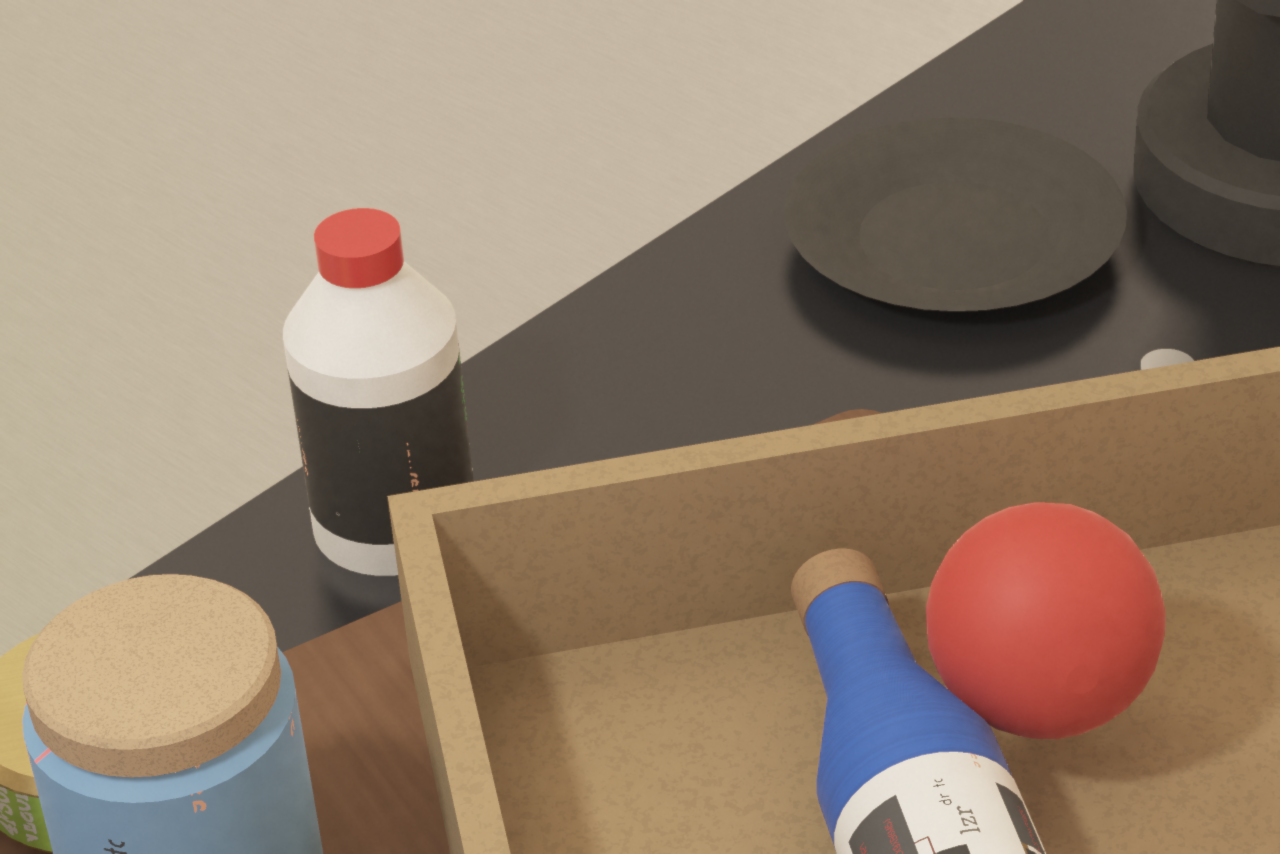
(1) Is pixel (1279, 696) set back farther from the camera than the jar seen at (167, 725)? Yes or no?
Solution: yes
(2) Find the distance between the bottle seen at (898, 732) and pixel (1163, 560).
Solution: 7.3 inches
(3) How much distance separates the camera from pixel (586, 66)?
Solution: 113.0 inches
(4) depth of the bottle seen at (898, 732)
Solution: 35.0 inches
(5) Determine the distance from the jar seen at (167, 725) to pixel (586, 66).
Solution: 83.0 inches
